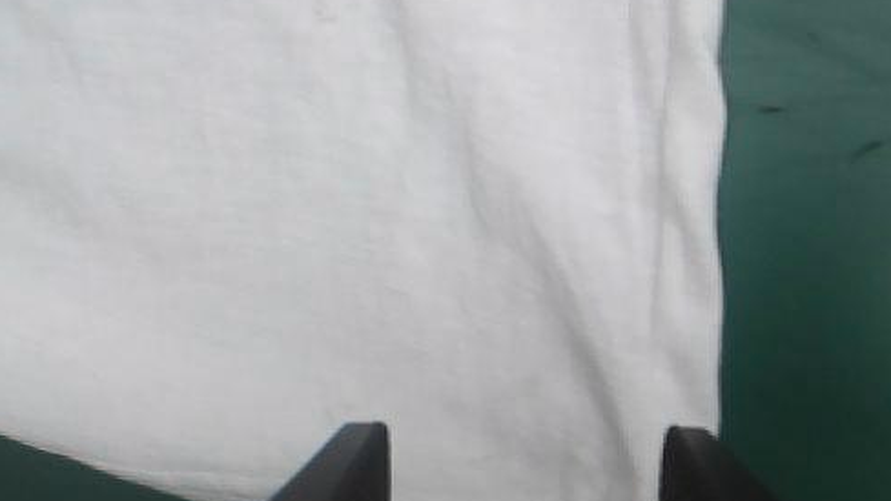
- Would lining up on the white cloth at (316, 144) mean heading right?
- nope
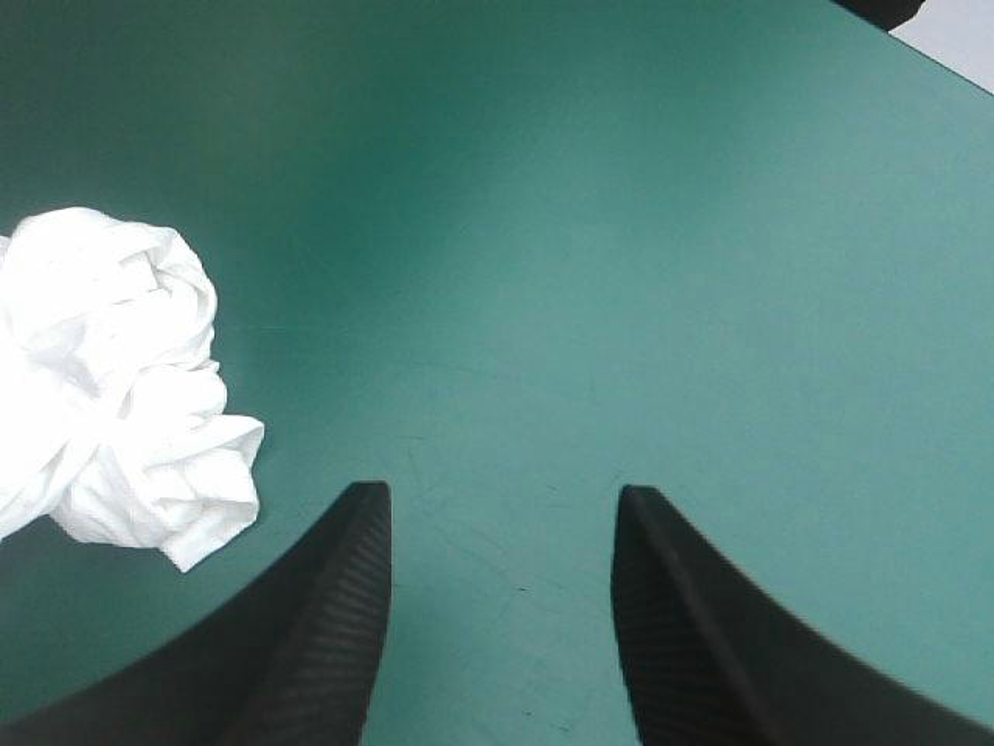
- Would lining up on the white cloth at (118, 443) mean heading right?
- nope
